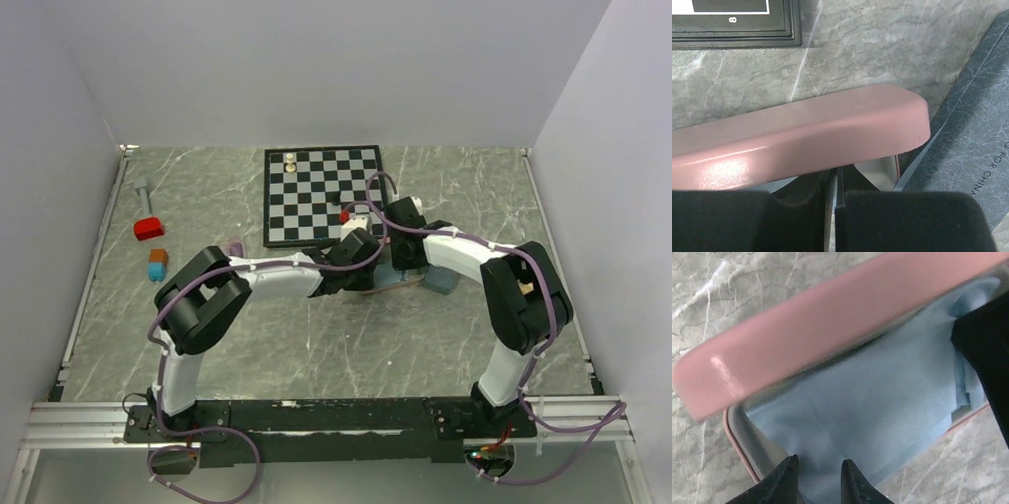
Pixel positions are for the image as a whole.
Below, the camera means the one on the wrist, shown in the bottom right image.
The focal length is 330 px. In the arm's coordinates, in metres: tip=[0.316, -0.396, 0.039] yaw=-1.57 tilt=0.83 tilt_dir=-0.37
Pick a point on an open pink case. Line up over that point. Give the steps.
Open pink case: pixel (738, 439)
Where the gripper would land: (815, 460)
Error right in the image ≈ -0.033 m
Error up in the image ≈ 0.010 m
Image right, in the arm's axes = (cos(yaw), sin(yaw)) = (cos(-1.57), sin(-1.57)) = (0.001, -1.000)
Image up, in the arm's axes = (-sin(yaw), cos(yaw)) = (1.000, 0.001)
Move = error right × image right + error up × image up = -0.033 × (0.001, -1.000) + 0.010 × (1.000, 0.001) = (0.010, 0.033) m
Goal = tip + move = (0.316, -0.396) + (0.010, 0.033) = (0.326, -0.363) m
Length of the move = √(0.010² + 0.033²) = 0.034 m
Lined up before moving (within 0.02 m)? 0.034 ≥ 0.02, so no
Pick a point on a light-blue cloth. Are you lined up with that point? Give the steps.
Light-blue cloth: pixel (877, 408)
Where the gripper would land: (815, 460)
Error right in the image ≈ 0.030 m
Error up in the image ≈ 0.025 m
Image right, in the arm's axes = (cos(yaw), sin(yaw)) = (cos(-1.57), sin(-1.57)) = (0.001, -1.000)
Image up, in the arm's axes = (-sin(yaw), cos(yaw)) = (1.000, 0.001)
Move = error right × image right + error up × image up = 0.030 × (0.001, -1.000) + 0.025 × (1.000, 0.001) = (0.025, -0.030) m
Goal = tip + move = (0.316, -0.396) + (0.025, -0.030) = (0.341, -0.426) m
Length of the move = √(0.025² + (-0.030)²) = 0.039 m
Lined up (within 0.02 m)? 0.039 ≥ 0.02, so no
